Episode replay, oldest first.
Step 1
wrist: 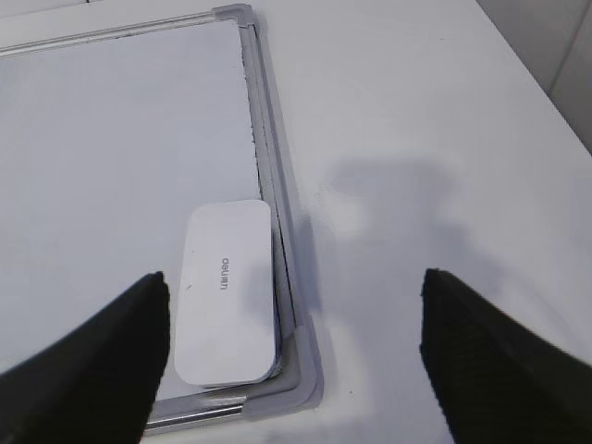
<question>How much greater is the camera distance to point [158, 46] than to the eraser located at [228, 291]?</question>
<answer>22.1 centimetres</answer>
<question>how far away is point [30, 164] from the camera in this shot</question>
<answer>41.3 centimetres</answer>
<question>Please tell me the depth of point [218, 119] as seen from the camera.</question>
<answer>42.7 centimetres</answer>
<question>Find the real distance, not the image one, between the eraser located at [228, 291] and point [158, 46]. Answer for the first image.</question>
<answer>34.0 centimetres</answer>
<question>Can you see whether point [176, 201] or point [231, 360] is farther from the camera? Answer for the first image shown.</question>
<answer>Point [176, 201]</answer>
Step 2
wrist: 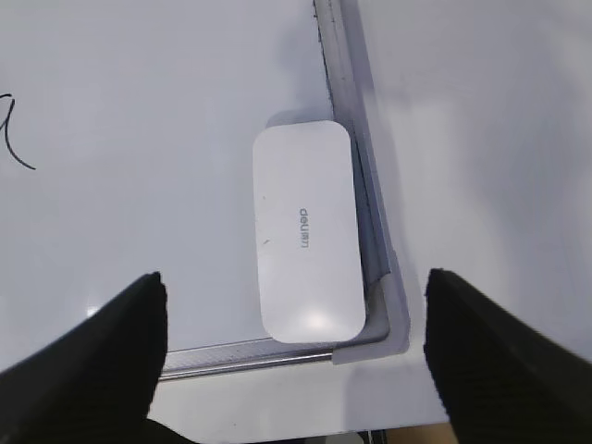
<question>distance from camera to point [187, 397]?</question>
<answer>30.0 centimetres</answer>
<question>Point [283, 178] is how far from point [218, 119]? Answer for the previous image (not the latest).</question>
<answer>9.4 centimetres</answer>
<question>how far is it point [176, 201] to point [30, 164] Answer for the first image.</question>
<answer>15.0 centimetres</answer>
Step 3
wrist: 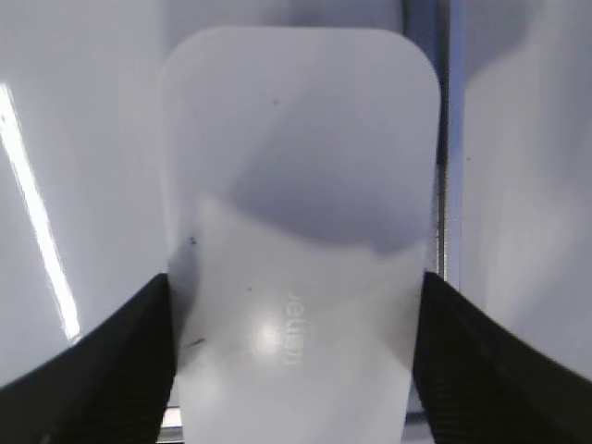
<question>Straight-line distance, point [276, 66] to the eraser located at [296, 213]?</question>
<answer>3.2 centimetres</answer>
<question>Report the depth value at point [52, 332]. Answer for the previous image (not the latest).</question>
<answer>31.1 centimetres</answer>
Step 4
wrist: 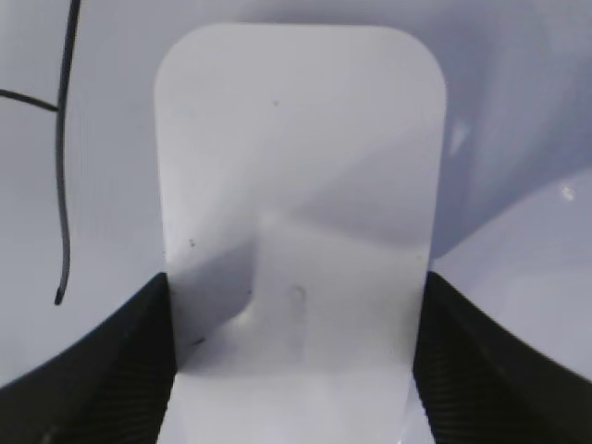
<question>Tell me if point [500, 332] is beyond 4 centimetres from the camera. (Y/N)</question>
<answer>Y</answer>
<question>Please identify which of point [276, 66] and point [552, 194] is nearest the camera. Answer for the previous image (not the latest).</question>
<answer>Point [276, 66]</answer>
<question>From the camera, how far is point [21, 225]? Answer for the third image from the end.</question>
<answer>32.5 centimetres</answer>
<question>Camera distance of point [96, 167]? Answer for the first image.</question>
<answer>40.5 centimetres</answer>
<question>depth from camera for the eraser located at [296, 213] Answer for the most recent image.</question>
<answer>10.1 centimetres</answer>
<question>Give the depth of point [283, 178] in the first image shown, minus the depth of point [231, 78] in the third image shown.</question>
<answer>29.0 centimetres</answer>
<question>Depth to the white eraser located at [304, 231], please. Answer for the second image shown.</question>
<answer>26.9 centimetres</answer>
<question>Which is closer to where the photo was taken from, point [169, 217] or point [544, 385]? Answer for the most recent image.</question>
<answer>Point [544, 385]</answer>
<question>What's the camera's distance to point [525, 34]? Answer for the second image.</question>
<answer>30.0 centimetres</answer>
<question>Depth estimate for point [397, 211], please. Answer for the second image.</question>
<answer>29.6 centimetres</answer>
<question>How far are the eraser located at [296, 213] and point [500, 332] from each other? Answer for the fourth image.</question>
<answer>4.7 centimetres</answer>
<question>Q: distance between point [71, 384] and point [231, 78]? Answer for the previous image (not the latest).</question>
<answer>6.4 centimetres</answer>
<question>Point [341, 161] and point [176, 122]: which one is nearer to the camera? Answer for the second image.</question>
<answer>Point [341, 161]</answer>
